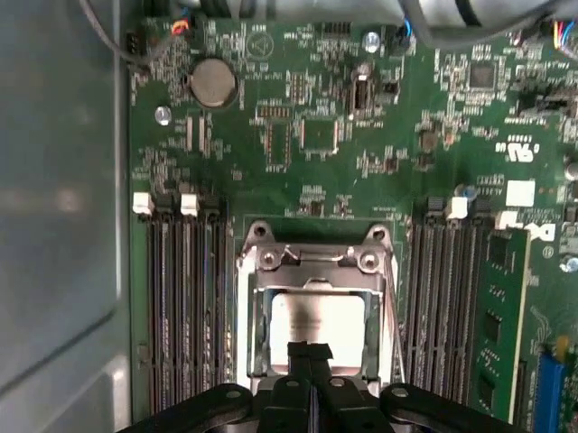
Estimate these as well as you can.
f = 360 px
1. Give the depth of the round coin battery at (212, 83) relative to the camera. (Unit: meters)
That's 0.160 meters.
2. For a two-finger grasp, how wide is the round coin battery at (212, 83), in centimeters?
Something like 2.0 centimeters.
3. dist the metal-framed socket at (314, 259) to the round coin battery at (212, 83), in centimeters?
Around 9.3 centimeters, point to point.
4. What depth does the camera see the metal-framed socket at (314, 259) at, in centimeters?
I'd estimate 16.7 centimeters.
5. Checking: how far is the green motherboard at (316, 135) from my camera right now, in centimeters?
Approximately 16.8 centimeters.
